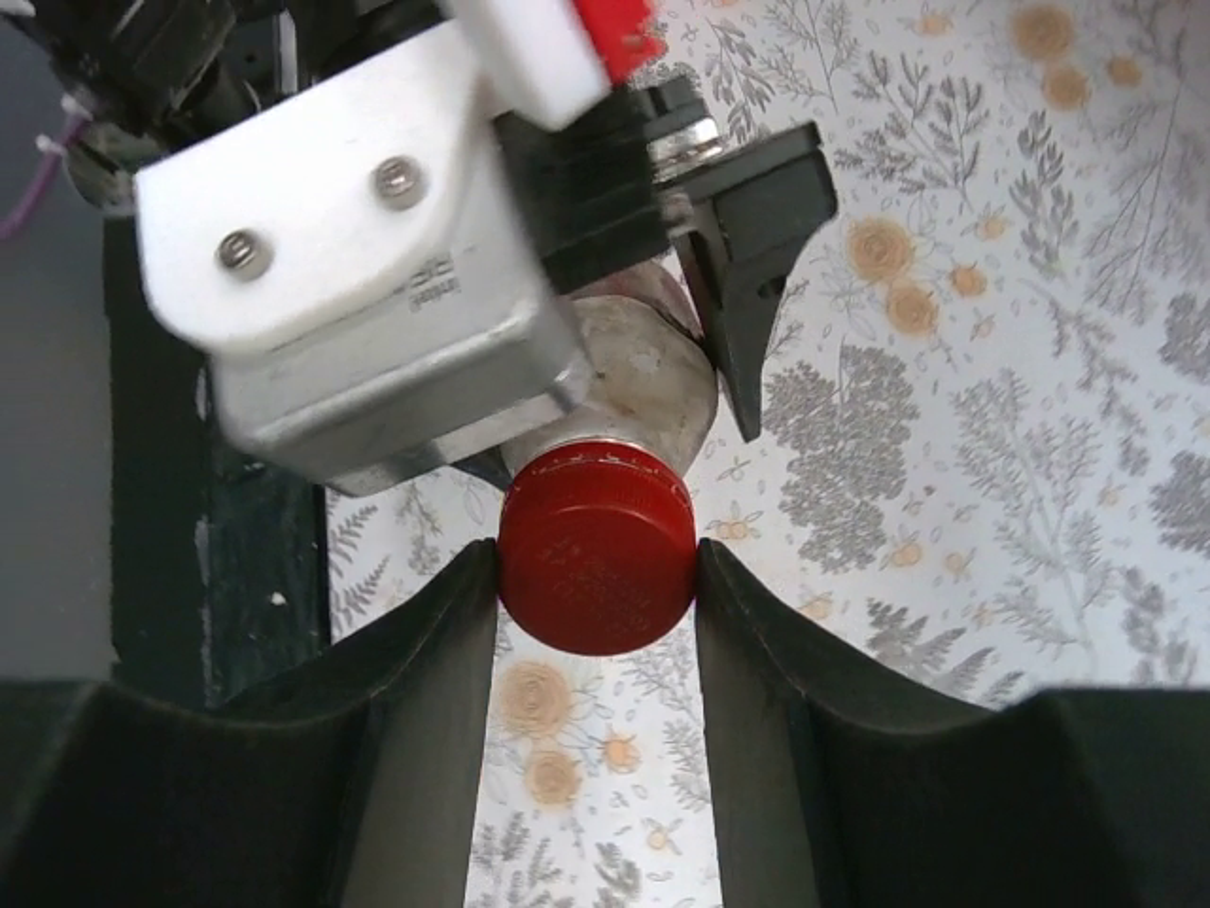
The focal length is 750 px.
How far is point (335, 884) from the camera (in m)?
0.065
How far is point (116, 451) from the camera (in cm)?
43.2
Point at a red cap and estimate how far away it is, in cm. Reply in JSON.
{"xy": [598, 538], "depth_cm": 13.7}
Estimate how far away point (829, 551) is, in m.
0.411
